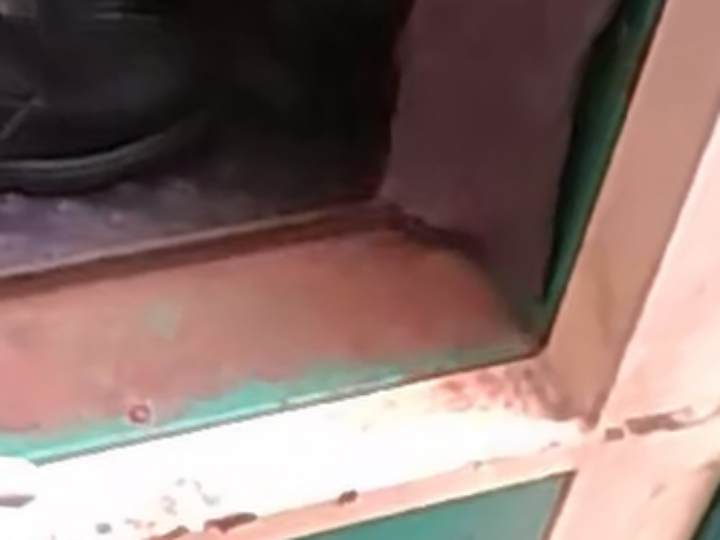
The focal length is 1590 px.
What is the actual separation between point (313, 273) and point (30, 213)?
162mm

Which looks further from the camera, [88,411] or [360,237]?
[360,237]

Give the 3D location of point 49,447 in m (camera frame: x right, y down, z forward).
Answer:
(-0.138, 0.079, 0.698)

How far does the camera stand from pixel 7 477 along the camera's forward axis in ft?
2.210

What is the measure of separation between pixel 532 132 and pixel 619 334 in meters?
0.101

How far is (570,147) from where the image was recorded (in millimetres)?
737

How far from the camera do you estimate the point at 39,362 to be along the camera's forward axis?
2.452 feet

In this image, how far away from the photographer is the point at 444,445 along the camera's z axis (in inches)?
28.98

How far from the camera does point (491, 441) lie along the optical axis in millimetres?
737

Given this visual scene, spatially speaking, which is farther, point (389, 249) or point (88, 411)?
point (389, 249)

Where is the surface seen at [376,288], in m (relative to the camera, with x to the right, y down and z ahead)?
(0.008, 0.009, 0.797)

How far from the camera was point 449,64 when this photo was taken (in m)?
0.733

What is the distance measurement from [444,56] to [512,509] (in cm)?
21.8

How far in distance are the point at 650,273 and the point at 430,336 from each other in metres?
0.133

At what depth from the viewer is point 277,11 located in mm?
863

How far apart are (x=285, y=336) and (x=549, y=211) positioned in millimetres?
139

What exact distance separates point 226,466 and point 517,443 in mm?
136

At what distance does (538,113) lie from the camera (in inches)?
28.83

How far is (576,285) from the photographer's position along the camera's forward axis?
73.5 cm

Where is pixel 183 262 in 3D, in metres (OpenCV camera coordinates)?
(-0.087, -0.004, 0.781)
